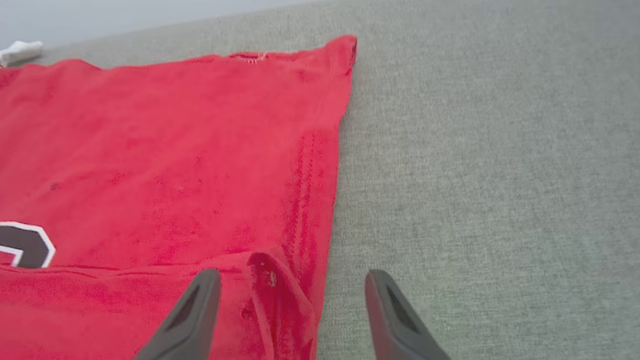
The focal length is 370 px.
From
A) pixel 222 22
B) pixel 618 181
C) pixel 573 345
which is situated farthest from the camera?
pixel 222 22

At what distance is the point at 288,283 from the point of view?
147 millimetres

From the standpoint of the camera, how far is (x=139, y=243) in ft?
0.56

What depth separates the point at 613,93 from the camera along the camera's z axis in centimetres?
21.9

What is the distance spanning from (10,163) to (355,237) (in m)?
0.21

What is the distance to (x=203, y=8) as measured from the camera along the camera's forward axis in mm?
451

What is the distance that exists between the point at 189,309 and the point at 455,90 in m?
0.19

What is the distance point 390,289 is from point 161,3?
46.3cm

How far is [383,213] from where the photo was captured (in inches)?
7.07

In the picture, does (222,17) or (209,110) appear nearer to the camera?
(209,110)

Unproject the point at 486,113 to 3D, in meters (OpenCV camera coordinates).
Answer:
(0.089, -0.035, 0.213)

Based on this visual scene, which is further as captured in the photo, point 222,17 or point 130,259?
point 222,17

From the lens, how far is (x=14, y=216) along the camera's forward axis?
187mm

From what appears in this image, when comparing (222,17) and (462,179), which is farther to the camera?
(222,17)

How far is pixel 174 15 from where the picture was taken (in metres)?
0.45

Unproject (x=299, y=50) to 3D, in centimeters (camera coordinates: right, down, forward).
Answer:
(-1.4, -8.5, 25.7)

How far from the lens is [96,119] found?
22.9cm

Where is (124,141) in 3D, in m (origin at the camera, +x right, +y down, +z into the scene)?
(-0.115, -0.023, 0.215)

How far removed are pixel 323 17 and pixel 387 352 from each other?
0.25m

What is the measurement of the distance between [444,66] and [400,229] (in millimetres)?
116

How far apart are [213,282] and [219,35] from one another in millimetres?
234

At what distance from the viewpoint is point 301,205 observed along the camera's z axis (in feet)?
0.57

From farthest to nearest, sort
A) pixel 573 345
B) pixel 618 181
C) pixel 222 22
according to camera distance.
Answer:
pixel 222 22 → pixel 618 181 → pixel 573 345
